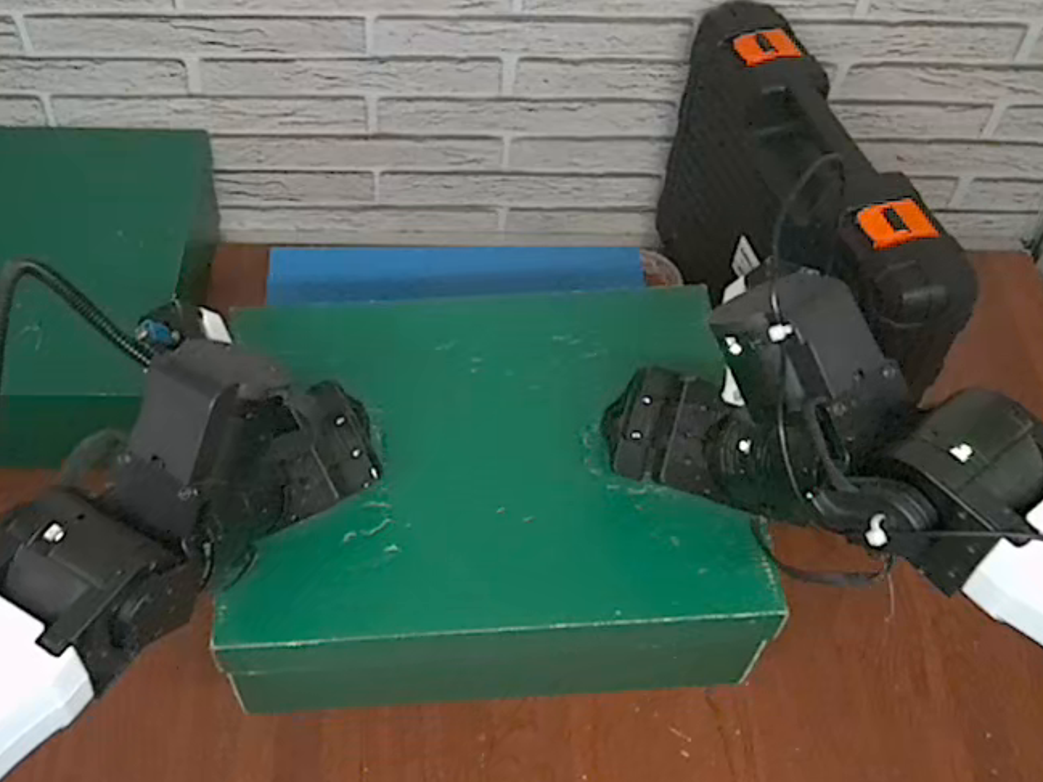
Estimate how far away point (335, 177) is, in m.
1.221
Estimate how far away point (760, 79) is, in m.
0.971
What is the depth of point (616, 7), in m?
1.071
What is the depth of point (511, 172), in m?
1.221
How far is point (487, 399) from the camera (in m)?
0.793
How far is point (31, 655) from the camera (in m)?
0.479
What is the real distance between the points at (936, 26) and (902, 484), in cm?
73.4
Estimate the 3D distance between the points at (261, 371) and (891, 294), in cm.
47.9
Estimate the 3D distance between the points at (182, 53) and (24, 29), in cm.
14.6
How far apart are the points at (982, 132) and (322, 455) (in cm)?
85.0
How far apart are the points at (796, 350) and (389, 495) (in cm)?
28.6
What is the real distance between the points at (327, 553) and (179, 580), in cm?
17.0
